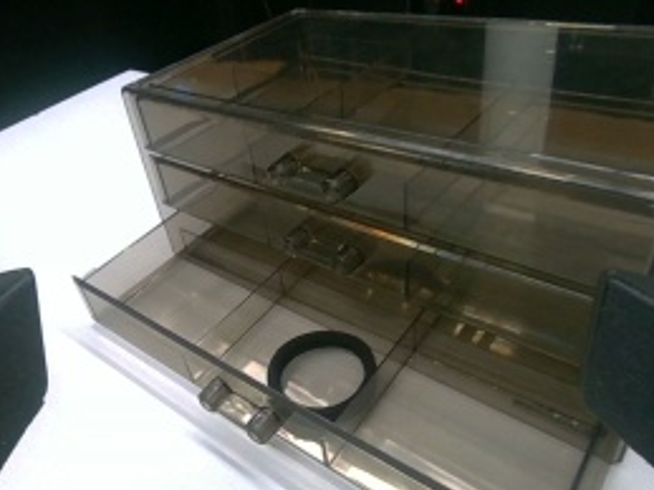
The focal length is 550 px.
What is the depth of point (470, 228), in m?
0.174
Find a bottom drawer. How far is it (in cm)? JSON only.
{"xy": [203, 294], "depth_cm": 28.9}
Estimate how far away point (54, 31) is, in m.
1.130
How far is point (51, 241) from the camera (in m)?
0.358
